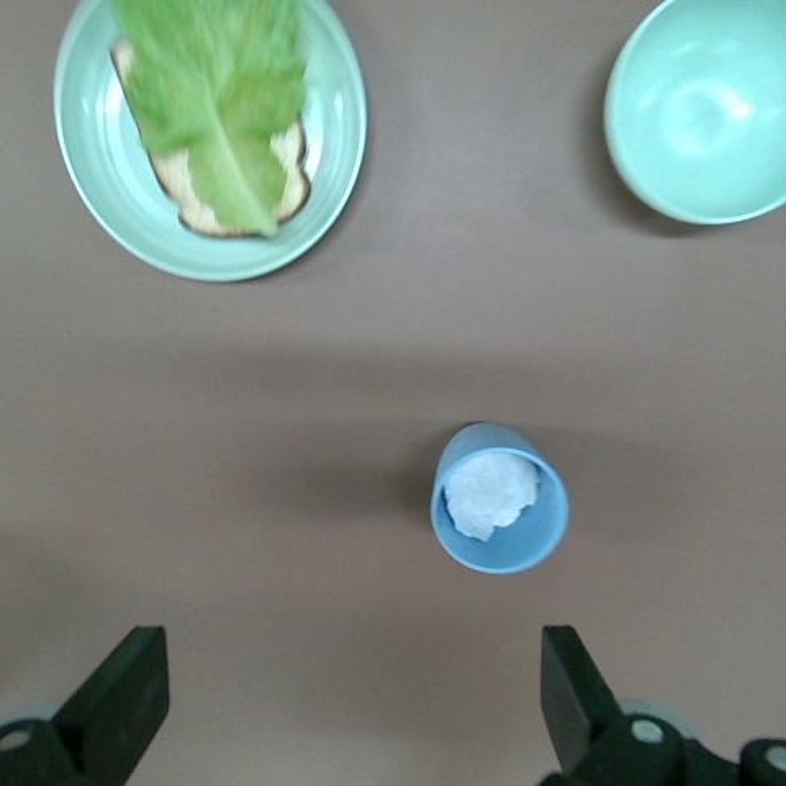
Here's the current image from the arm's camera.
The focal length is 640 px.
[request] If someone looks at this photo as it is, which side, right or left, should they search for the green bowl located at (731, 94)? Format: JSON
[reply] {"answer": "right"}
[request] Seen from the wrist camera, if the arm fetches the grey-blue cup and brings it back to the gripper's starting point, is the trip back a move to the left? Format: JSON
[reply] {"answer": "yes"}
